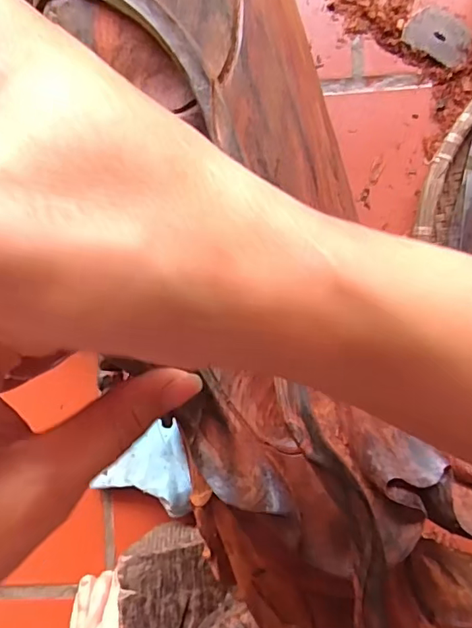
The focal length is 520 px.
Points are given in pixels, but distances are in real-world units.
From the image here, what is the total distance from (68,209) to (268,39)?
0.504ft

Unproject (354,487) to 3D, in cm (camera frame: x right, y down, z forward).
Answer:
(4.2, 6.1, 18.2)

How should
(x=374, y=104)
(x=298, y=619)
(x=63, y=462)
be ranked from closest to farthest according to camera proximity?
(x=63, y=462) → (x=298, y=619) → (x=374, y=104)

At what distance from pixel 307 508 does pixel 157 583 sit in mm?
205

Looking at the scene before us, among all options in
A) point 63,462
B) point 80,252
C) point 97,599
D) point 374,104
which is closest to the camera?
point 80,252

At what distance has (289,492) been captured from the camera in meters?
0.202

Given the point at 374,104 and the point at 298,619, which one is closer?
the point at 298,619

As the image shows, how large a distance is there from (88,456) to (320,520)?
9.9 cm

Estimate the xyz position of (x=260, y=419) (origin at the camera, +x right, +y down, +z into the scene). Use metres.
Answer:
(0.010, 0.041, 0.203)

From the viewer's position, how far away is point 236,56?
196 millimetres

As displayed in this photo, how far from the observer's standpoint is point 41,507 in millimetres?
142

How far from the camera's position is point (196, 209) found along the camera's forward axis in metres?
0.090

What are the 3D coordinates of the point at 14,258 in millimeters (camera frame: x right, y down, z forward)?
(-34, -8, 79)

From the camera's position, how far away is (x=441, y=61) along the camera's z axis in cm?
42.7

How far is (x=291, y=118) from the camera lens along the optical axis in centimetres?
20.4

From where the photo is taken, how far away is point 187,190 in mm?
90

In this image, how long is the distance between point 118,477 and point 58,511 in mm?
276

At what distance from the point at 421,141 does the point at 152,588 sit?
1.303 feet

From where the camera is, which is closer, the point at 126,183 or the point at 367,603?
the point at 126,183

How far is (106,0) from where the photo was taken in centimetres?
18.7

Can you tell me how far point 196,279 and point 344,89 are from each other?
40.3cm

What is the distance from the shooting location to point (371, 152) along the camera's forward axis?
430 millimetres

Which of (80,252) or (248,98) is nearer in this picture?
(80,252)
